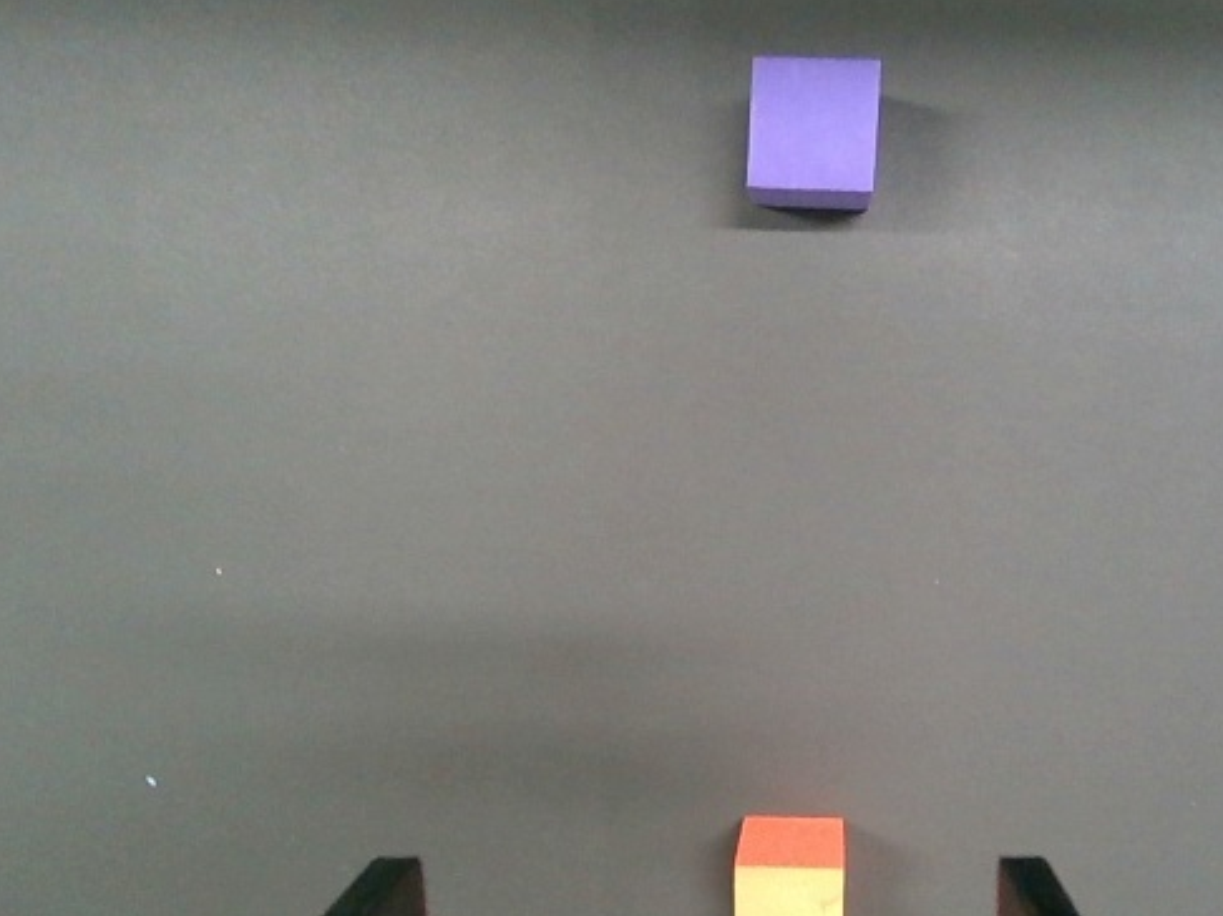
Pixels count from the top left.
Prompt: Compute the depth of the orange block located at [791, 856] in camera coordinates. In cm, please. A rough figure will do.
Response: ~55 cm

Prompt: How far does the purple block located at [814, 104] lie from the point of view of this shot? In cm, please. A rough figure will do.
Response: ~46 cm

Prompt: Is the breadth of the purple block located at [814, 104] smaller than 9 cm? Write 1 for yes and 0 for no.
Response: 1

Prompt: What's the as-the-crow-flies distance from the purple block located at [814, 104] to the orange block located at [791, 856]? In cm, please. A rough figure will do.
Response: ~40 cm

